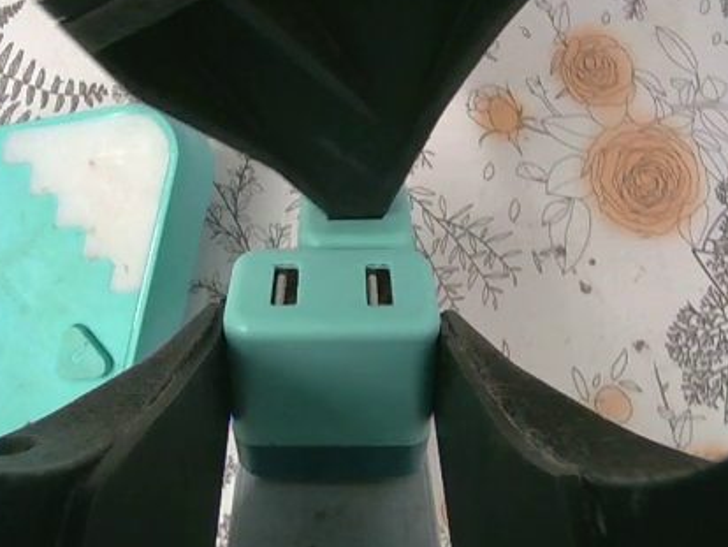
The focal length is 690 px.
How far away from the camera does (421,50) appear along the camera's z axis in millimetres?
110

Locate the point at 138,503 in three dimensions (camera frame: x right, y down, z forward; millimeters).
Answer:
(-25, 25, 77)

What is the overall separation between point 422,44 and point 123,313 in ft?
0.376

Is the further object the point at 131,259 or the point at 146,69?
the point at 131,259

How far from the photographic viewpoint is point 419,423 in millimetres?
139

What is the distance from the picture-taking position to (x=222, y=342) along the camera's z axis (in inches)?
4.95

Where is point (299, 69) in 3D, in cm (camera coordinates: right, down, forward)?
(-1.1, -3.4, 11.2)

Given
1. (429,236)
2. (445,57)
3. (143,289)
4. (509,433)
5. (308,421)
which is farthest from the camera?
(429,236)

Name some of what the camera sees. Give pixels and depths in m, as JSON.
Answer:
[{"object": "teal cube plug", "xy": [333, 363], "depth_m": 0.127}]

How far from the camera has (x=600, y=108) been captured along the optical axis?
0.792ft

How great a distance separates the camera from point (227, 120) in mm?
117

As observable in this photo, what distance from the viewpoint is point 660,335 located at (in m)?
0.234

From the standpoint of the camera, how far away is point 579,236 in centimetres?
23.6

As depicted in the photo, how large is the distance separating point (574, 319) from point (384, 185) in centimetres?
11.9

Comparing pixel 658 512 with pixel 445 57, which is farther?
pixel 445 57

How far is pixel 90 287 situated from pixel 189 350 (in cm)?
8.2

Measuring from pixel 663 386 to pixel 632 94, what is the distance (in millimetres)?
101

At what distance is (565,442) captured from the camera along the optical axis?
7.9 cm
